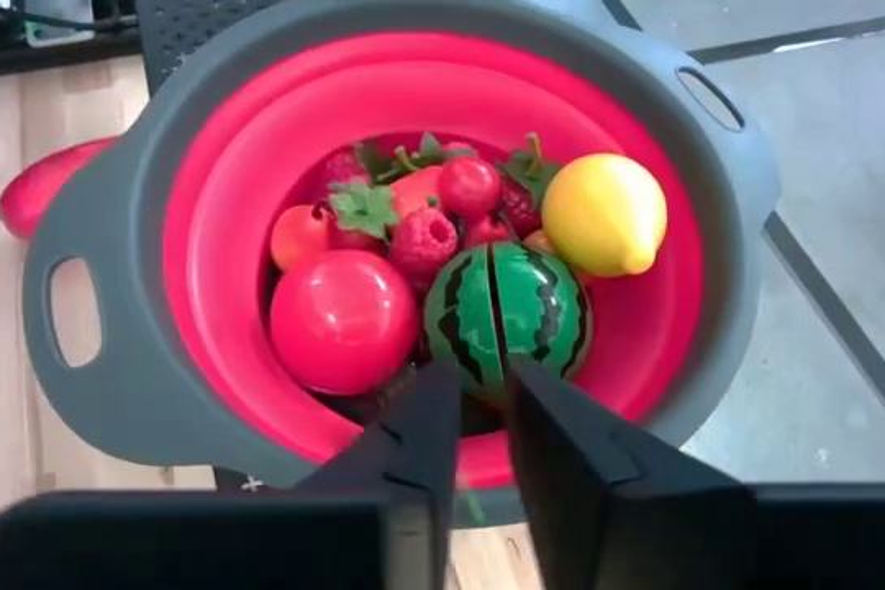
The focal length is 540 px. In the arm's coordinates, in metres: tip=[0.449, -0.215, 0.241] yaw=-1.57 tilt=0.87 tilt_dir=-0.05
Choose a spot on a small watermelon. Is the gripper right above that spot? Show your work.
Small watermelon: pixel (507, 317)
Going straight down, the gripper lands at: (465, 445)
Error right in the image ≈ 0.014 m
Error up in the image ≈ 0.039 m
Image right, in the arm's axes = (cos(yaw), sin(yaw)) = (cos(-1.57), sin(-1.57)) = (0.001, -1.000)
Image up, in the arm's axes = (-sin(yaw), cos(yaw)) = (1.000, 0.001)
Move = error right · image right + error up · image up = 0.014 · (0.001, -1.000) + 0.039 · (1.000, 0.001) = (0.039, -0.014) m
New position = tip + move = (0.449, -0.215) + (0.039, -0.014) = (0.488, -0.229) m
Distance to move = √(0.039² + (-0.014)²) = 0.041 m
Lined up (within 0.02 m)? 0.041 ≥ 0.02, so no
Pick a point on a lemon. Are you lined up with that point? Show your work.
Lemon: pixel (605, 215)
Going straight down, the gripper lands at: (465, 445)
Error right in the image ≈ 0.049 m
Error up in the image ≈ 0.075 m
Image right, in the arm's axes = (cos(yaw), sin(yaw)) = (cos(-1.57), sin(-1.57)) = (0.001, -1.000)
Image up, in the arm's axes = (-sin(yaw), cos(yaw)) = (1.000, 0.001)
Move = error right · image right + error up · image up = 0.049 · (0.001, -1.000) + 0.075 · (1.000, 0.001) = (0.075, -0.049) m
New position = tip + move = (0.449, -0.215) + (0.075, -0.049) = (0.524, -0.264) m
Distance to move = √(0.075² + (-0.049)²) = 0.090 m
Lined up (within 0.02 m)? 0.090 ≥ 0.02, so no
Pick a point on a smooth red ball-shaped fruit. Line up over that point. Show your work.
Smooth red ball-shaped fruit: pixel (341, 322)
Going straight down, the gripper lands at: (465, 445)
Error right in the image ≈ -0.040 m
Error up in the image ≈ 0.043 m
Image right, in the arm's axes = (cos(yaw), sin(yaw)) = (cos(-1.57), sin(-1.57)) = (0.001, -1.000)
Image up, in the arm's axes = (-sin(yaw), cos(yaw)) = (1.000, 0.001)
Move = error right · image right + error up · image up = -0.040 · (0.001, -1.000) + 0.043 · (1.000, 0.001) = (0.043, 0.040) m
New position = tip + move = (0.449, -0.215) + (0.043, 0.040) = (0.492, -0.175) m
Distance to move = √(0.043² + 0.040²) = 0.059 m
Lined up already (within 0.02 m)? 0.059 ≥ 0.02, so no
